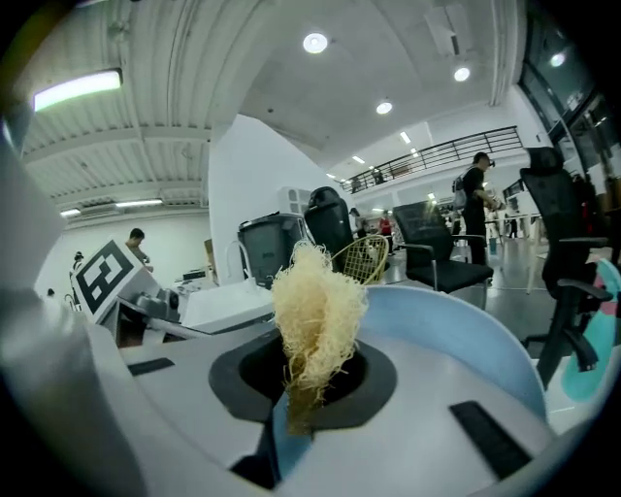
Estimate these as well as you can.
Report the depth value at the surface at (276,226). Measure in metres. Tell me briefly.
The camera is separated from the surface at (276,226) by 1.180 metres.
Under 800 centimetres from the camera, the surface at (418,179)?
Yep.
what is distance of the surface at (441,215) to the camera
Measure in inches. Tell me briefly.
The range from the camera to the surface at (441,215) is 38.6 inches.
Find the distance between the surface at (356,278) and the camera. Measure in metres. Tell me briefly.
The distance from the camera to the surface at (356,278) is 0.897 metres.
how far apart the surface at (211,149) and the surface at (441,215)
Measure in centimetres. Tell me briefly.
Straight-line distance, the surface at (211,149) to the surface at (441,215): 231.6 centimetres.
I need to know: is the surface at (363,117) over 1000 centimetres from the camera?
Nope.
